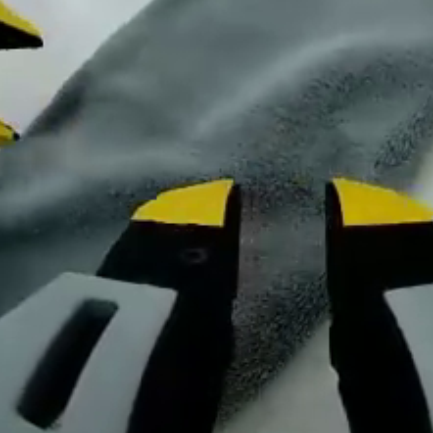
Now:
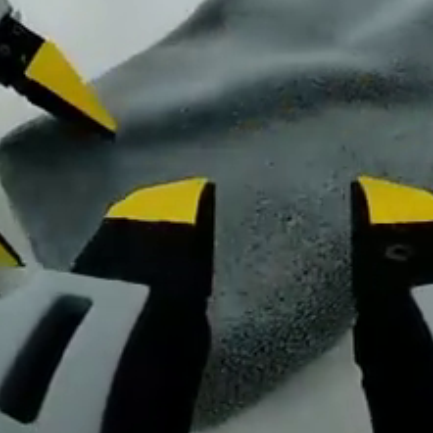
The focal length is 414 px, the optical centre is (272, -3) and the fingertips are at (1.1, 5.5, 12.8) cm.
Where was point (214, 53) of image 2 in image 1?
[68, 147]
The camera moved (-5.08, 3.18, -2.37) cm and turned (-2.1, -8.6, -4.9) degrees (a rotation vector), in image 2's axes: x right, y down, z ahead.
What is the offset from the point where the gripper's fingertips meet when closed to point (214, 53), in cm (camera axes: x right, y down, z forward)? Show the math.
Match in image 1: (68, 147)
Lens distortion: too large to triangulate
Depth ≈ 23.3 cm
Right of the camera = (x − centre x) × depth ÷ focal length = (214 − 272) × 23.3 ÷ 414 = -3.3 cm
Down from the camera = (y − centre y) × depth ÷ focal length = (53 − (-3)) × 23.3 ÷ 414 = 3.2 cm
From the fingertips = (right, down, depth) − fingertips = (-3.3, 3.2, 23.3) − (1.1, 5.5, 12.8) = (-4.4, -2.3, 10.5) cm
Between the fingers? no
